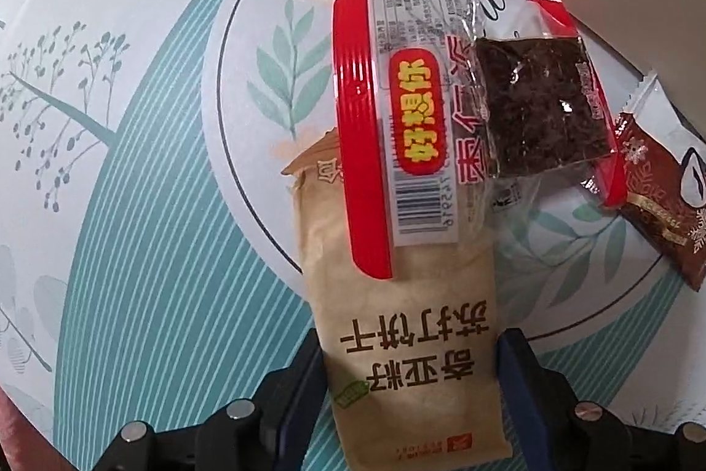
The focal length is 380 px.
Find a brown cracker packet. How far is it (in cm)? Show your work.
Position in the image: (406, 345)
Endpoints: (314, 318), (494, 278)
Span in the image = sqrt((494 - 314)^2 + (318 - 278)^2) = 184 px
Physical span: about 4.7 cm
Depth = focal length * physical span / span in the image = 380 * 4.7 / 184 = 9.7 cm
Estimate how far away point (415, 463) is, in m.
0.10
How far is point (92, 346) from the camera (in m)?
0.10
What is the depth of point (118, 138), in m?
0.09
